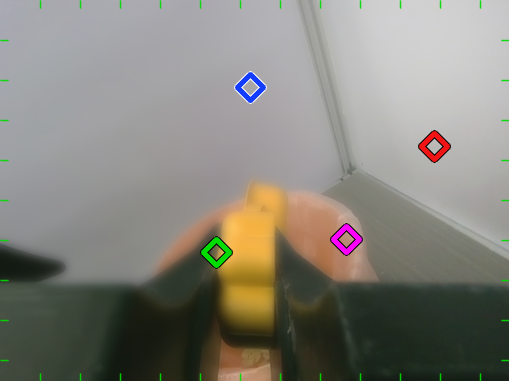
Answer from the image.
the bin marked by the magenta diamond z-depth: 32.5 centimetres
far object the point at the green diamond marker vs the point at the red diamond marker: the point at the red diamond marker
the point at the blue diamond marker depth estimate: 68.3 centimetres
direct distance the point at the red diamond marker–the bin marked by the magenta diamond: 33.3 centimetres
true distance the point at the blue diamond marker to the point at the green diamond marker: 61.8 centimetres
